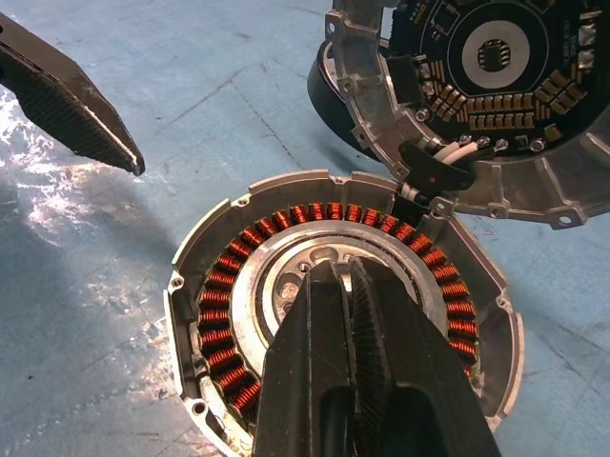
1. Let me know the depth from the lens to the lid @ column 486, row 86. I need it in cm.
The lid @ column 486, row 86 sits about 9 cm away.
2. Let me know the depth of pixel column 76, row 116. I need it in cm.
Pixel column 76, row 116 sits about 11 cm away.
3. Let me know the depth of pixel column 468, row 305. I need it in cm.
Pixel column 468, row 305 sits about 10 cm away.
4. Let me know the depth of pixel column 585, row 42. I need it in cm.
Pixel column 585, row 42 sits about 8 cm away.
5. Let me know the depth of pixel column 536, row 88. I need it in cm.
Pixel column 536, row 88 sits about 8 cm away.
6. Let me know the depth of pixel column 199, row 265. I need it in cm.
Pixel column 199, row 265 sits about 11 cm away.
